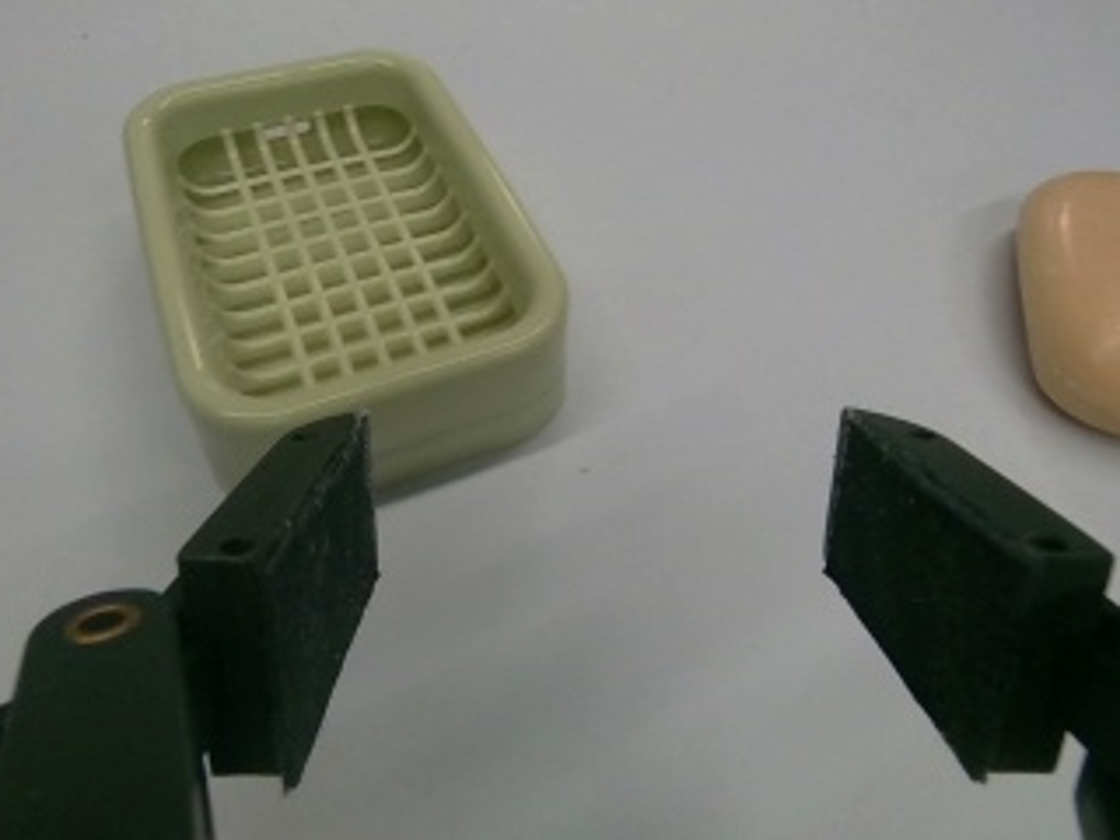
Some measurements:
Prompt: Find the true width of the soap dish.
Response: Best guess: 8 cm.

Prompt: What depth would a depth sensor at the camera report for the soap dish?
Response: Roughly 19 cm.

